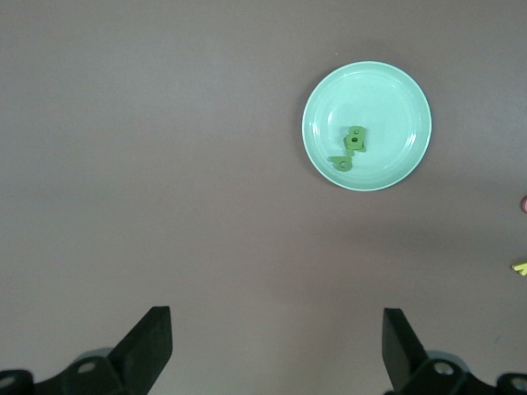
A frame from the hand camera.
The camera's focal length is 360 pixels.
Query: Looking at the green plate located at x=375, y=96, how wide is it, in cm?
Result: Just about 20.0 cm.
Query: Work out how far the green plate located at x=375, y=96 is from the camera's viewpoint. Use cm.
Result: I'd say 57.0 cm.
